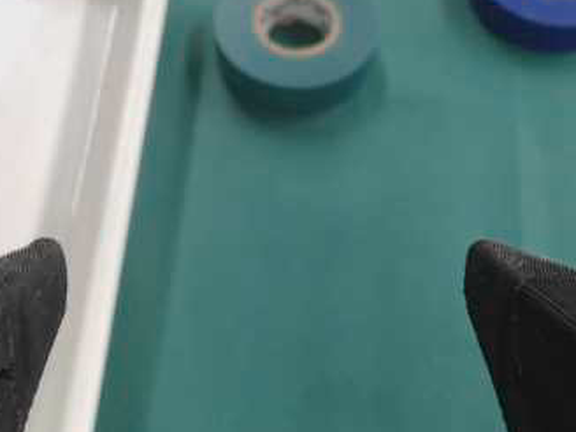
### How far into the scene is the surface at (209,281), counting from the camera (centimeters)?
Maybe 43.5 centimeters.

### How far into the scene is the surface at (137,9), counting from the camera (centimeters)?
Maybe 46.4 centimeters.

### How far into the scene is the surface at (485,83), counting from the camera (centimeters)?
Maybe 49.5 centimeters.

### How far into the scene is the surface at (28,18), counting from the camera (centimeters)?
Maybe 49.9 centimeters.

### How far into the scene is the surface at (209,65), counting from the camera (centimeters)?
Maybe 49.1 centimeters.

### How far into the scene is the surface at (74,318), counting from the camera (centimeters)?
Maybe 41.5 centimeters.

